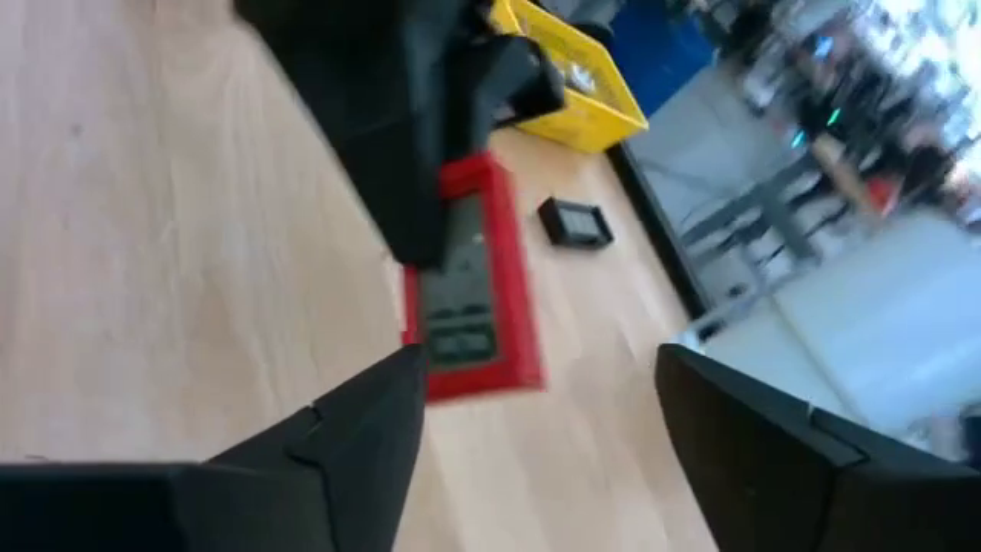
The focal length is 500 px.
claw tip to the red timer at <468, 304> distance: 2.4 cm
